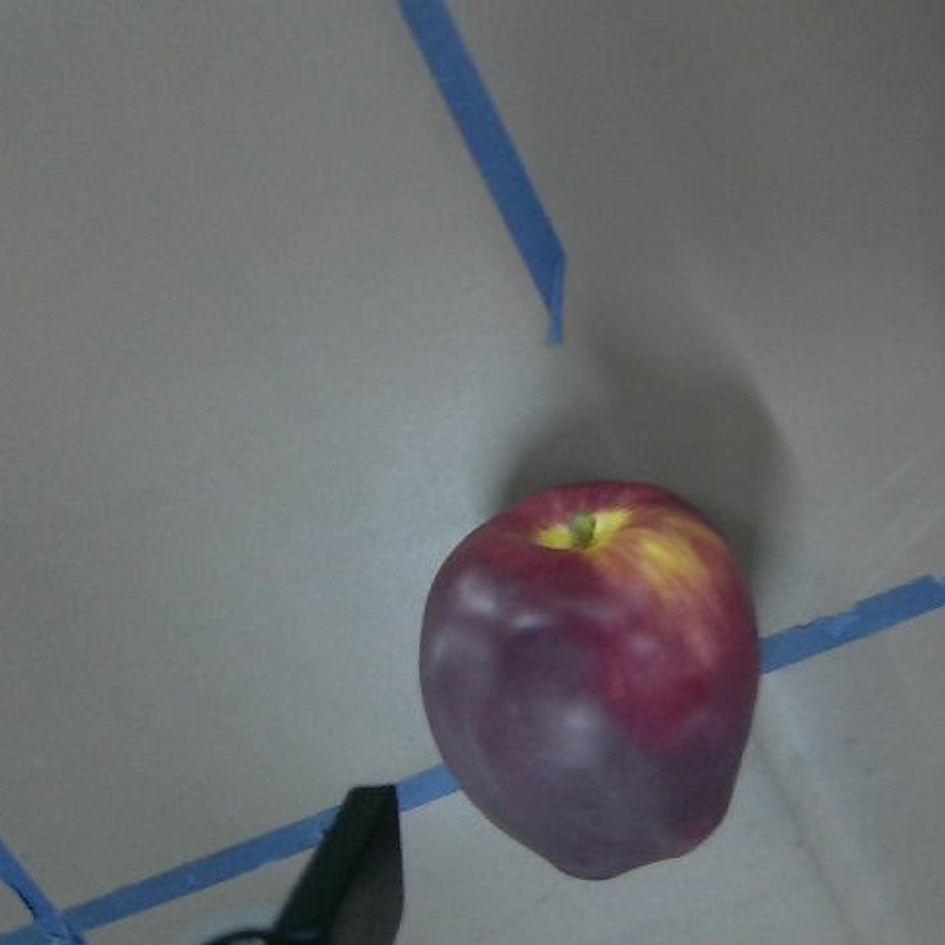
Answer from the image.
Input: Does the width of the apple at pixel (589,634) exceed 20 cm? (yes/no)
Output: no
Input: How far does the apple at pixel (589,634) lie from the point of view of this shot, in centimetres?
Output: ~17.4 cm
